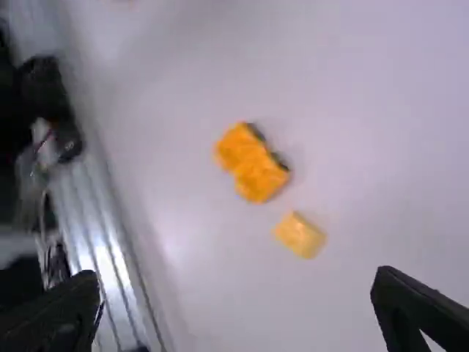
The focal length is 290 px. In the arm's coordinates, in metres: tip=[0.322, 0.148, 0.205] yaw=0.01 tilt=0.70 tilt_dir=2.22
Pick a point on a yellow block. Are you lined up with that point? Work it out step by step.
Yellow block: at (297, 234)
Spot straight below the gripper: (340, 229)
Offset right in the image: about -0.046 m
Offset up in the image: about -0.007 m
Image right, in the arm's axes = (cos(yaw), sin(yaw)) = (cos(0.01), sin(0.01)) = (1.000, 0.010)
Image up, in the arm's axes = (-sin(yaw), cos(yaw)) = (-0.010, 1.000)
Move = offset right * image right + offset up * image up = -0.046 * (1.000, 0.010) + (-0.007) * (-0.010, 1.000) = (-0.046, -0.007) m
Goal = tip + move = (0.322, 0.148) + (-0.046, -0.007) = (0.276, 0.141) m
Length of the move = sqrt((-0.046)^2 + (-0.007)^2) = 0.047 m
Lined up (within 0.02 m)? 0.047 >= 0.02, so no
